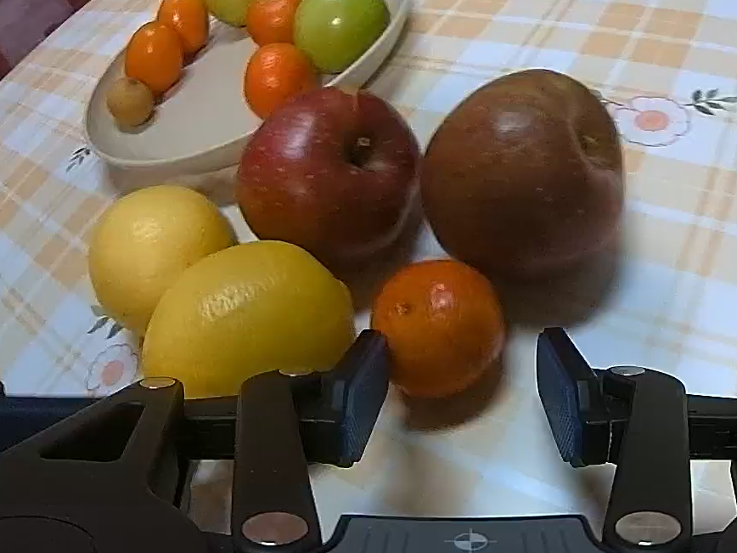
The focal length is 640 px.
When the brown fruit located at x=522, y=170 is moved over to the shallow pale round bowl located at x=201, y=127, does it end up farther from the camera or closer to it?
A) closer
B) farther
B
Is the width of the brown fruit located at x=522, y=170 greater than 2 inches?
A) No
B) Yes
B
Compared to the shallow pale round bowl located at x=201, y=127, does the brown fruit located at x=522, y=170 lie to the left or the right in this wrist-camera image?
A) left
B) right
B
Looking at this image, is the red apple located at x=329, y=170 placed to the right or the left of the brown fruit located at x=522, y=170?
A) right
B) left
B
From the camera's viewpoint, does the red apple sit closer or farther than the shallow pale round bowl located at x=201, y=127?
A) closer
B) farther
A
